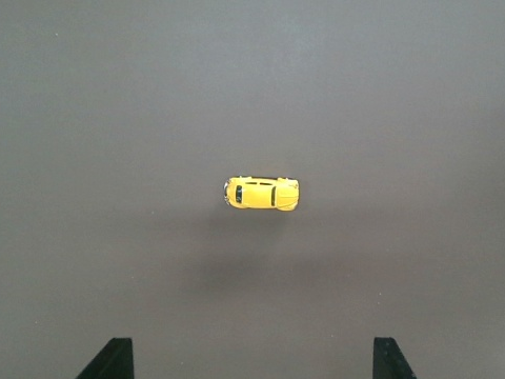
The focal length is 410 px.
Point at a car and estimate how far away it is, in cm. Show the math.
Pixel: (261, 193)
Edges: (224, 192), (299, 194)
Size in the image = √((299 − 224)² + (194 − 192)²) = 75 px
Physical size ≈ 10.9 cm
Distance = focal length × physical size ÷ size in the image = 410 × 10.9 ÷ 75 = 59.6 cm
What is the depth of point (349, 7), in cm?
56.8
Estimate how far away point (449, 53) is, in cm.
58.2
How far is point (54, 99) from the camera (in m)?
0.586
